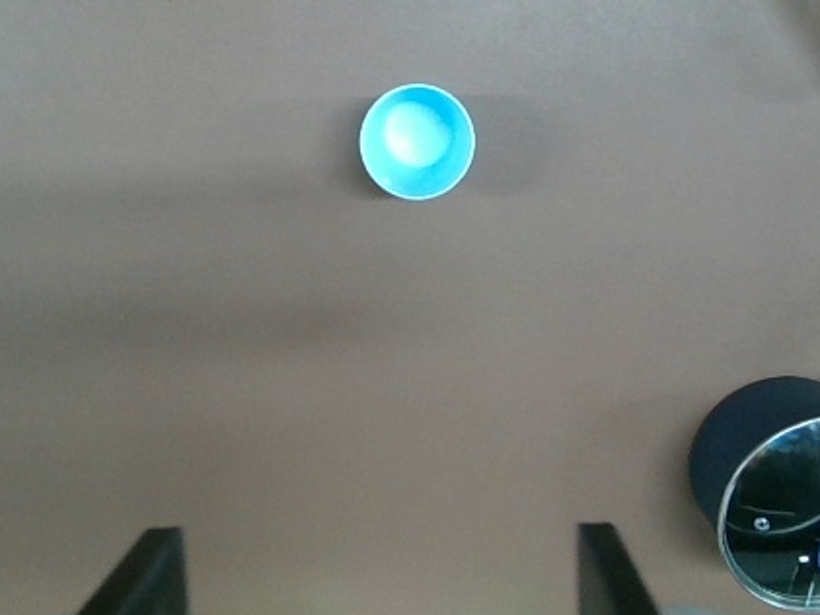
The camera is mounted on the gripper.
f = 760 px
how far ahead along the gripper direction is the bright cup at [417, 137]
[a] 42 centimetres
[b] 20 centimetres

a

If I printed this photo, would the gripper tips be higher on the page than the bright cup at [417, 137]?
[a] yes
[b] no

b

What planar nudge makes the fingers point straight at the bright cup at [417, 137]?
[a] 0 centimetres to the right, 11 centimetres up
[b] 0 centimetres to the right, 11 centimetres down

a

